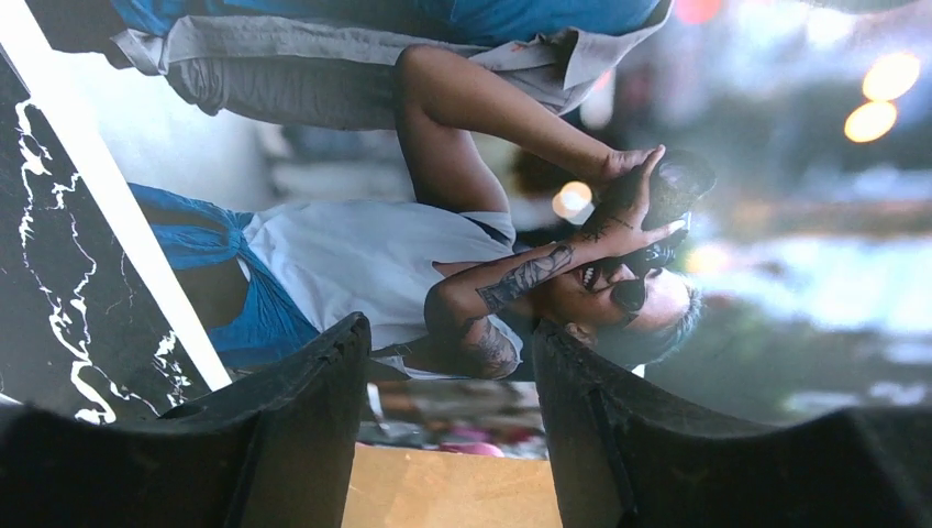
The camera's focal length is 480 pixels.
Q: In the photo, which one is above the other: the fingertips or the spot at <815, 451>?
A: the fingertips
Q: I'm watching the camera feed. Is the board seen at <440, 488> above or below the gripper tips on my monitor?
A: below
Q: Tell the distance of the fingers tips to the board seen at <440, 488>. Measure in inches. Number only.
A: 4.1
